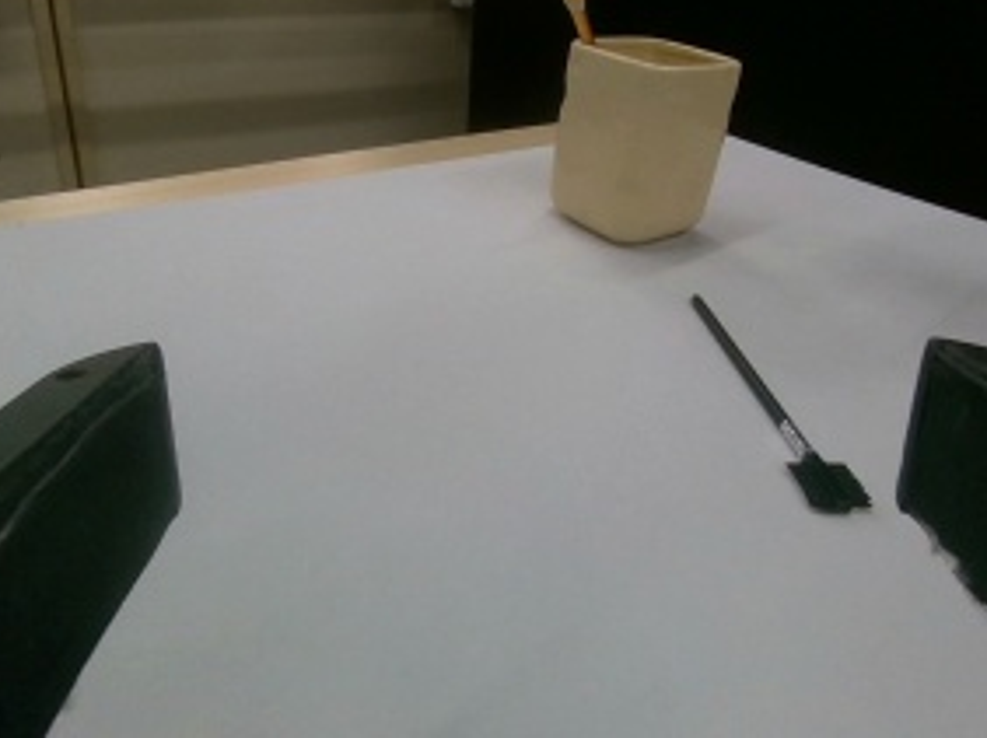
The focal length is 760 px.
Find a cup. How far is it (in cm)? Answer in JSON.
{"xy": [649, 85], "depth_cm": 41.9}
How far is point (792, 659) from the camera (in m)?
0.221
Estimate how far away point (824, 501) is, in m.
0.278
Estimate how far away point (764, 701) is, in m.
0.208
